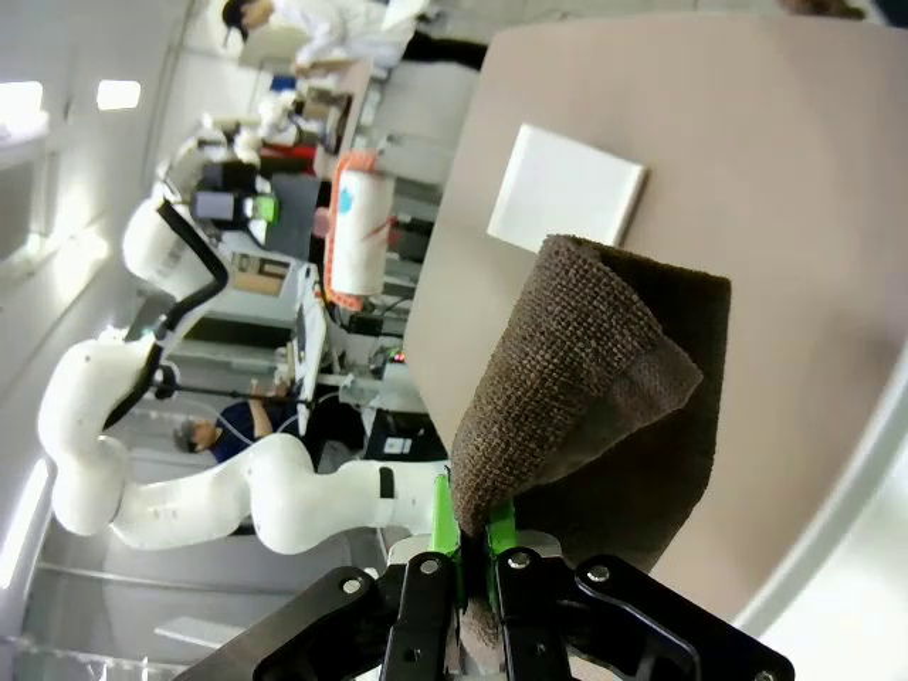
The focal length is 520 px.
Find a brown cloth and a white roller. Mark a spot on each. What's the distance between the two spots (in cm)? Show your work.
Brown cloth: pixel (590, 419), depth ~ 11.8 cm
White roller: pixel (366, 195), depth ~ 40.6 cm
Difference in the image plane ~ 17.5 cm
Depth difference = 40.6 - 11.8 = 28.8 cm
Total distance = sqrt(difference in the image plane**2 + depth difference**2) = sqrt(17.5**2 + 28.8**2) = 33.7 cm
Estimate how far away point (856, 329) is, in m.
0.232
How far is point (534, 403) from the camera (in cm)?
11.3
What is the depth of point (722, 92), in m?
0.332
